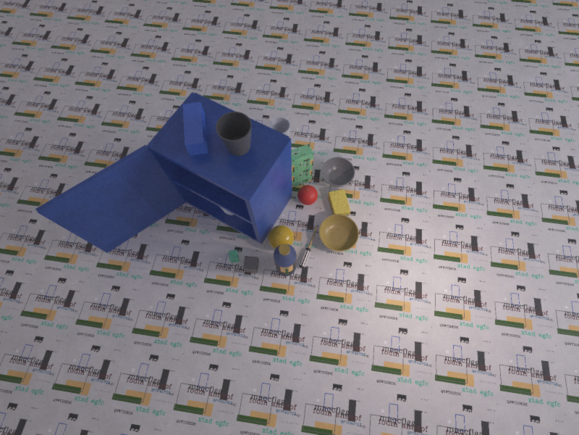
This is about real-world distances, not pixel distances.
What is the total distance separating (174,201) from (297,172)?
42.1 cm

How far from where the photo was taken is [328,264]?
1.118 m

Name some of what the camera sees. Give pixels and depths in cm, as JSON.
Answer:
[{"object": "bowl", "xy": [338, 172], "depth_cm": 124.1}, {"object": "cup", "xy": [235, 130], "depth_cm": 88.3}, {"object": "box", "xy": [302, 165], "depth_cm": 110.8}]

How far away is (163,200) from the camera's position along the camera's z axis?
111.4cm

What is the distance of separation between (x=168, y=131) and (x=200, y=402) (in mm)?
745

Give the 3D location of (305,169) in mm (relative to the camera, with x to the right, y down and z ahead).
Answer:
(51, -157, 1136)

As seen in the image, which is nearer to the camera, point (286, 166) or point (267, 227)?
point (286, 166)

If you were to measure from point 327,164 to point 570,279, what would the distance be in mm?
846

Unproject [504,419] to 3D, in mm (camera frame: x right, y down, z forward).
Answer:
(583, 547, 946)

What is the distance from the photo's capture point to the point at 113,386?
0.992 metres

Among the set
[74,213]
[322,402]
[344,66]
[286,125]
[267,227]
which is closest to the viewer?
[74,213]

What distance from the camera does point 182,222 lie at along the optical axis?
3.870 feet

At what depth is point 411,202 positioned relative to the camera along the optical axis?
47.08 inches

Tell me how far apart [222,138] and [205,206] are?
0.425 m

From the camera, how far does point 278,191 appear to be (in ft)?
3.355

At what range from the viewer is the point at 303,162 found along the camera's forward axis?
1095 millimetres

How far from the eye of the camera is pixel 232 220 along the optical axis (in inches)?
45.79

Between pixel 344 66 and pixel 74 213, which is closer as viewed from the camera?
pixel 74 213
